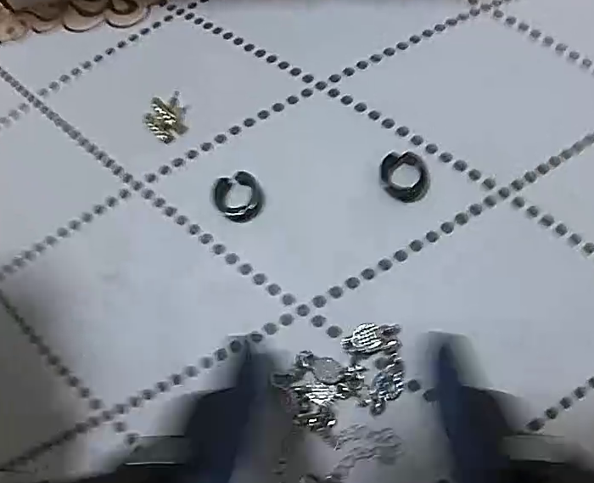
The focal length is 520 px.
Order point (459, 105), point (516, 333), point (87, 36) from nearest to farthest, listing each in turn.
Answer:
point (516, 333) < point (459, 105) < point (87, 36)

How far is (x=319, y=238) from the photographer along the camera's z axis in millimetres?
140

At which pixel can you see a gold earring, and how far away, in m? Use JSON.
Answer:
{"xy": [165, 120], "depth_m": 0.158}

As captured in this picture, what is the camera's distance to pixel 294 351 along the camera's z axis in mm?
132

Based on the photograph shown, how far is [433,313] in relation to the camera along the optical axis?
5.09 inches

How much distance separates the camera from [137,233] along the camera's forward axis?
0.486 ft

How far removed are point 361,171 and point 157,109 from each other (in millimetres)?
68

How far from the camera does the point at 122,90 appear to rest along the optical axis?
164mm

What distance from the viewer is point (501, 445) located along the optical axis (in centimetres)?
8.4

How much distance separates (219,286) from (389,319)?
0.046m

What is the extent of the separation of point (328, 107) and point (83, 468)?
127mm

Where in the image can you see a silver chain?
(339, 396)

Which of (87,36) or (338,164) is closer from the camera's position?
(338,164)

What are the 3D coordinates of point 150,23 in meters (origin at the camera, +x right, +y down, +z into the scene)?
(-0.054, -0.077, 0.172)

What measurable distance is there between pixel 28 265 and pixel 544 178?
158mm

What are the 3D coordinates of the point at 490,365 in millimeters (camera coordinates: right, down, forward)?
(48, 32, 123)

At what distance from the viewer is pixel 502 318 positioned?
0.126 metres

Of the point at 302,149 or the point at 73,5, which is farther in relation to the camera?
the point at 73,5

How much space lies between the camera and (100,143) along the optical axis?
16.0 cm
